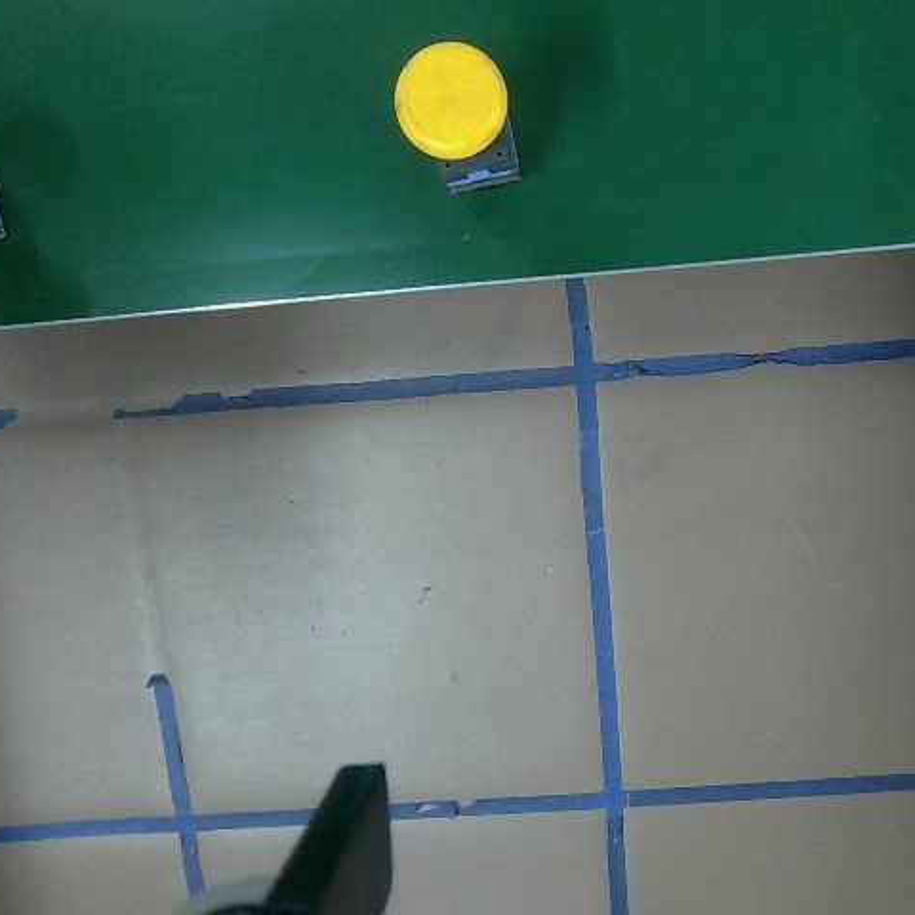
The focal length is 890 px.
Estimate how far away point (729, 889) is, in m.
0.506
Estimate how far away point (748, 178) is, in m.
0.373
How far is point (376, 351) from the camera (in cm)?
46.0
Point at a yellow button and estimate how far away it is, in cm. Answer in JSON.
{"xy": [450, 101], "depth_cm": 32.8}
